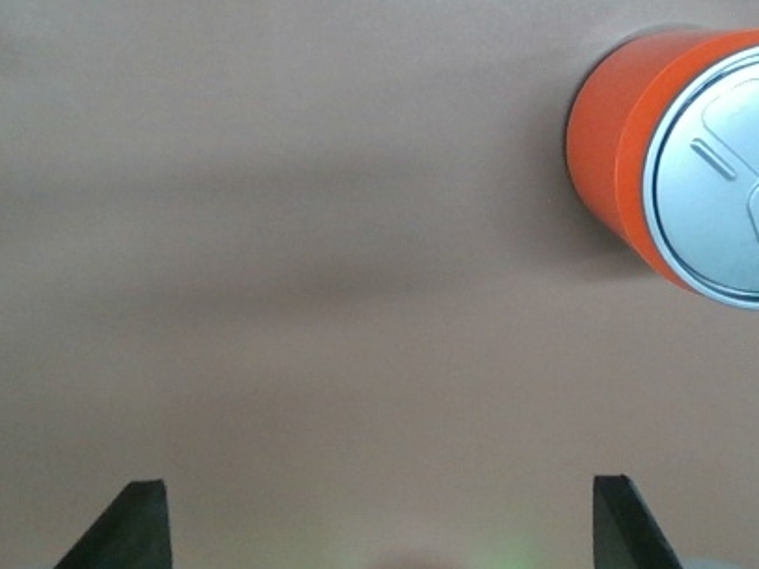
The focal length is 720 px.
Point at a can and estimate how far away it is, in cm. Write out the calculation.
Position in the image: (746, 155)
Edge pixels: (740, 30), (740, 305)
Apparent size = 305 − 30 = 275 px
Actual size ≈ 16.8 cm
Distance = focal length × actual size / apparent size = 720 × 16.8 / 275 = 44.0 cm
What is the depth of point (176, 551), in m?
0.74
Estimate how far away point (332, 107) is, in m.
0.62
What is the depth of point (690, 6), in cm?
60.2
